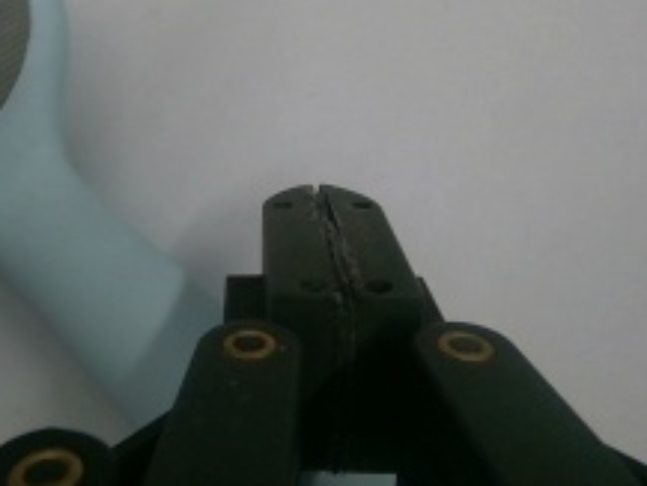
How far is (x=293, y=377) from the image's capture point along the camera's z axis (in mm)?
67

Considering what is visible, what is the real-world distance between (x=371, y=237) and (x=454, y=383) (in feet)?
0.092

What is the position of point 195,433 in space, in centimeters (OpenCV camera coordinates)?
(-1.2, 1.7, 5.8)

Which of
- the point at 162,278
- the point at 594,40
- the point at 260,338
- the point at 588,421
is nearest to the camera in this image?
the point at 260,338

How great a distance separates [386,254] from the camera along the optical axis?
0.087 m

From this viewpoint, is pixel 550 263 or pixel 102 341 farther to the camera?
pixel 550 263

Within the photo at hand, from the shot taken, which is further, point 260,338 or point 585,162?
point 585,162

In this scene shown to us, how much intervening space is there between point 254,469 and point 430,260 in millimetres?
85

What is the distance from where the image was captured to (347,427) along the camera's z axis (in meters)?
0.082

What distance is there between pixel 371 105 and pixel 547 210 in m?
0.043

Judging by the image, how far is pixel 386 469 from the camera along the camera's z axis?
0.280 ft

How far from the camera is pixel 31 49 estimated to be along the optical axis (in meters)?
0.119

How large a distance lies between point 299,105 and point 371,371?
0.074m

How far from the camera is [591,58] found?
0.152m

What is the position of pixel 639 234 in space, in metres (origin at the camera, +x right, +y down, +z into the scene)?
(0.066, -0.002, 0.142)

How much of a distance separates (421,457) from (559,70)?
108mm

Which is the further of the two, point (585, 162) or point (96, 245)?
point (585, 162)

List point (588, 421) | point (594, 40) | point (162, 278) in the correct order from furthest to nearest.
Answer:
point (594, 40), point (588, 421), point (162, 278)

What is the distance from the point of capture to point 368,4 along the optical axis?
14.7cm

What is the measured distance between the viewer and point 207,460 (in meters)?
0.055

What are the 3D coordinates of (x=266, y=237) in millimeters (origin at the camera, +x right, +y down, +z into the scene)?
(-8, -1, 89)

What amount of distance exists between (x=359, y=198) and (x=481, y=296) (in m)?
0.046

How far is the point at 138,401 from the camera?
9.0 centimetres
